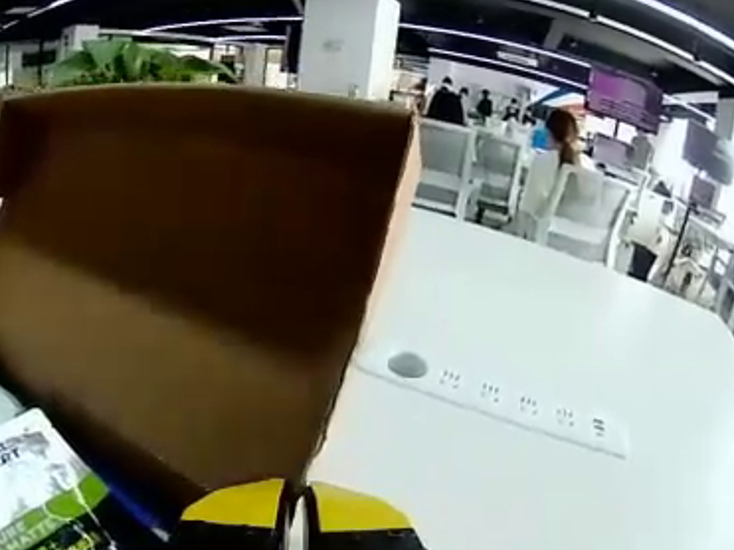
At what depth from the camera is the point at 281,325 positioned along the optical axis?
6.12 inches

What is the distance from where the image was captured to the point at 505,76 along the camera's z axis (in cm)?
529.6

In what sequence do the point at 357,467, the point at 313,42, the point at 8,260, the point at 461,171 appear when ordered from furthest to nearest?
1. the point at 313,42
2. the point at 461,171
3. the point at 357,467
4. the point at 8,260

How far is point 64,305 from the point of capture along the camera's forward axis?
18.4cm

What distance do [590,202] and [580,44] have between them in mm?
4292

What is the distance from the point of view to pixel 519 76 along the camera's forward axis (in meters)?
5.271

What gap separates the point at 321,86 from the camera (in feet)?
14.707

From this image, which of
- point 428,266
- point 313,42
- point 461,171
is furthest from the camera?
point 313,42

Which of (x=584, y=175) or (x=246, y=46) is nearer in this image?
(x=584, y=175)

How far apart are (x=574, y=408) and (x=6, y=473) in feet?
1.527

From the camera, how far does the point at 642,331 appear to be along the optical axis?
1.880ft

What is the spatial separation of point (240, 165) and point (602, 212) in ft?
7.450

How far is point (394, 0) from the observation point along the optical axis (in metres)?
4.398

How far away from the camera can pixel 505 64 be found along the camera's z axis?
5.290 metres

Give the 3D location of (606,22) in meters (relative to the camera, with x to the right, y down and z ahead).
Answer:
(3.128, -3.068, 3.871)

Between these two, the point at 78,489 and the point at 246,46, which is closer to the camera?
the point at 78,489

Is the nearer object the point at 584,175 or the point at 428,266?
the point at 428,266

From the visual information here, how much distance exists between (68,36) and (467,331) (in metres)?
6.790

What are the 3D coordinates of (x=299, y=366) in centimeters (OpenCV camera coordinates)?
(-2.5, 3.5, 15.3)

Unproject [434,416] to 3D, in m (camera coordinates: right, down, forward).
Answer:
(0.061, 0.120, 0.343)

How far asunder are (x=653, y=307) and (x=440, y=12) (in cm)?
573.1

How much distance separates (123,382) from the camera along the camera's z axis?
0.547 feet

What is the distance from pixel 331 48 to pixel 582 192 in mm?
3516
